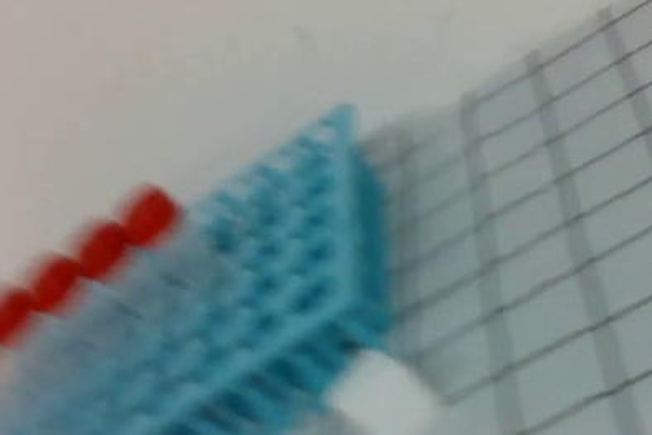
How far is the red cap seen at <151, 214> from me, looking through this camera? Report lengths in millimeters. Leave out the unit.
446
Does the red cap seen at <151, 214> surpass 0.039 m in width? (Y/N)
N.
